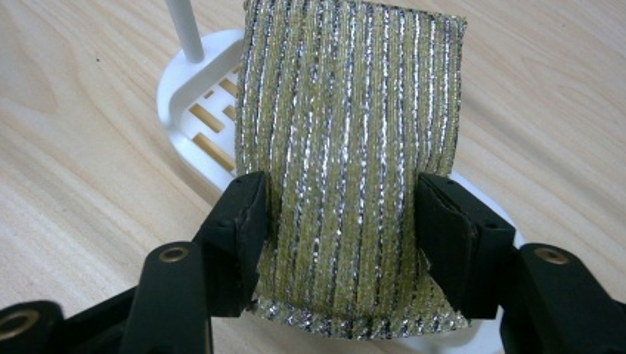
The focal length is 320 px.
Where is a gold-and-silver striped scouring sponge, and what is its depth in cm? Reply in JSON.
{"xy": [350, 75], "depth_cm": 8.9}
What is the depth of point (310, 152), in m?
0.089
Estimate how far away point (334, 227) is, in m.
0.088
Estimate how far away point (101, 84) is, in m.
0.153
